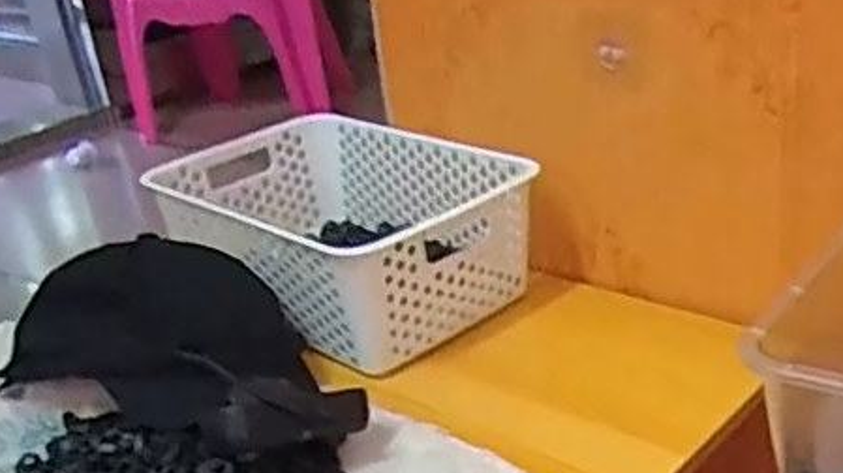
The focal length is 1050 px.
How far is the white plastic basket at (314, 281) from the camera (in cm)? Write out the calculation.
Edge pixels: (139, 181), (528, 271)
Physical size ≈ 34.2 cm
Apparent size = sqrt((528 - 139)^2 + (271 - 181)^2) = 399 px
Depth = focal length * physical size / apparent size = 1050 * 34.2 / 399 = 90.0 cm
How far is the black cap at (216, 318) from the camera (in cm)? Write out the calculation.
Edge pixels: (25, 306), (368, 419)
Physical size ≈ 26.0 cm
Apparent size = sqrt((368 - 25)^2 + (419 - 306)^2) = 361 px
Depth = focal length * physical size / apparent size = 1050 * 26.0 / 361 = 75.6 cm
